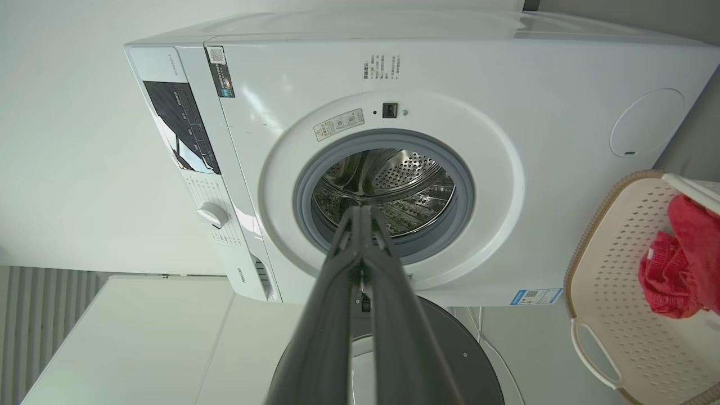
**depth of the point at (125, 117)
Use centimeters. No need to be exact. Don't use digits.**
one hundred four centimetres

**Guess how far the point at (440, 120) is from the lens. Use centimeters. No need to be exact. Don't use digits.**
forty-two centimetres

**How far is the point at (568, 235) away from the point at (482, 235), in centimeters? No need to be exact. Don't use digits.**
seventeen centimetres

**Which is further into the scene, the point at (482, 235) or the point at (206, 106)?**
the point at (482, 235)

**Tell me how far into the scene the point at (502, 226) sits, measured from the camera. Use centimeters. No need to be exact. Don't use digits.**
fifty-five centimetres

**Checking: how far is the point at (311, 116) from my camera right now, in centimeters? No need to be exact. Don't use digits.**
forty-two centimetres

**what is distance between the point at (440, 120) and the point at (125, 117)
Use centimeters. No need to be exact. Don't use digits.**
one hundred twenty centimetres

